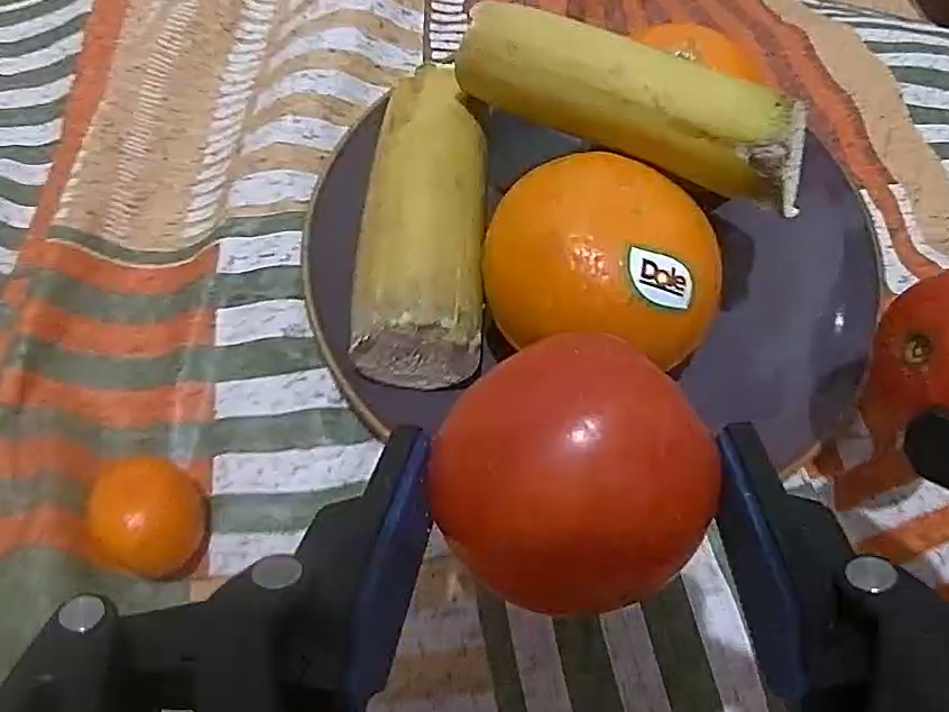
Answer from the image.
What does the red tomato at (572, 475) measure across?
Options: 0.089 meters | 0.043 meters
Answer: 0.043 meters
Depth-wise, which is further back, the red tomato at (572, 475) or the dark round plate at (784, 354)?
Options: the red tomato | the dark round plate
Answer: the dark round plate
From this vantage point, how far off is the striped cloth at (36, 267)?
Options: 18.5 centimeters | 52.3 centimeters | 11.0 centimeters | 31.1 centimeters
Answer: 18.5 centimeters
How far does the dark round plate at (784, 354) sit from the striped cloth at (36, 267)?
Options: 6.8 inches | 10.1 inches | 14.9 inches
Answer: 10.1 inches
